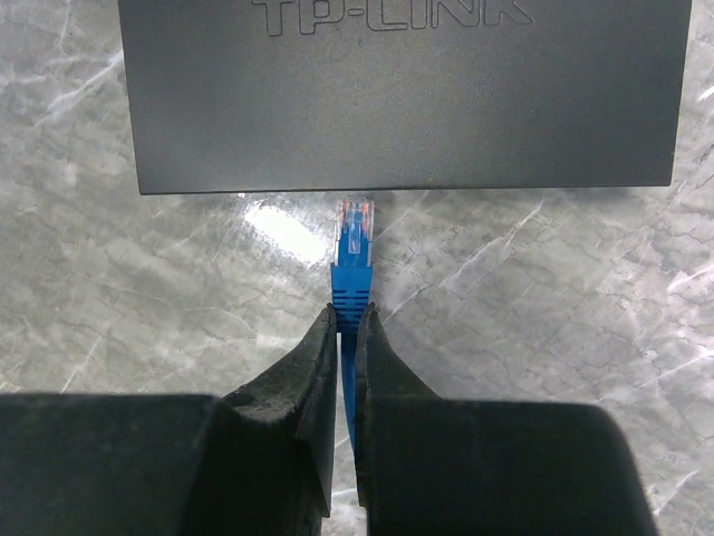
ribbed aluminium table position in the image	ribbed aluminium table not found
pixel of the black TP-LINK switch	(402, 95)
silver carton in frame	no
